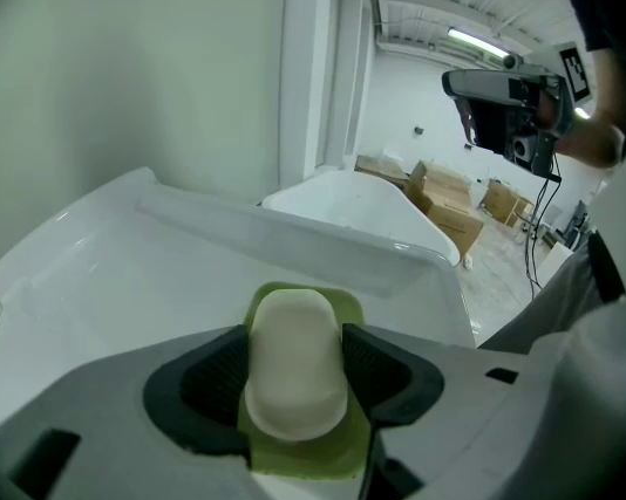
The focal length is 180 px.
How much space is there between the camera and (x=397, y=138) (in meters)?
3.250

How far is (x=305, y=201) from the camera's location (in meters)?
0.996

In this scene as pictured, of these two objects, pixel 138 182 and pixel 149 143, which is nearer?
pixel 138 182

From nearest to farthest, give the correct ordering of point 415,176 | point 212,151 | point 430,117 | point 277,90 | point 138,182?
point 138,182 → point 212,151 → point 277,90 → point 415,176 → point 430,117

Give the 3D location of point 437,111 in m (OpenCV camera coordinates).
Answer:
(2.669, -2.790, 2.678)

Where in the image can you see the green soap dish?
(307,459)

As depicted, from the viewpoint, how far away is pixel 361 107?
206.9 cm

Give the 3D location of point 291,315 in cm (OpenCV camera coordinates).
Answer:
(-1.1, 3.6, 9.4)

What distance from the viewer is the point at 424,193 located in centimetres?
144.0

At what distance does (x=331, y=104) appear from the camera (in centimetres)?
145.2

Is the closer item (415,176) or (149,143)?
(149,143)

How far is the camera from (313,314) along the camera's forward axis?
9.7cm

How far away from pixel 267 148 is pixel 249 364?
99.5cm

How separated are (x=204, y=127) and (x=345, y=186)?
1.191 metres

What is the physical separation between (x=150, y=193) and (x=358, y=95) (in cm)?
277.7

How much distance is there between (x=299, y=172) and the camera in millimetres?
1028

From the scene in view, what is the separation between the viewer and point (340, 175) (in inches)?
55.22

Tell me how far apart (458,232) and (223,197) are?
71.91 inches
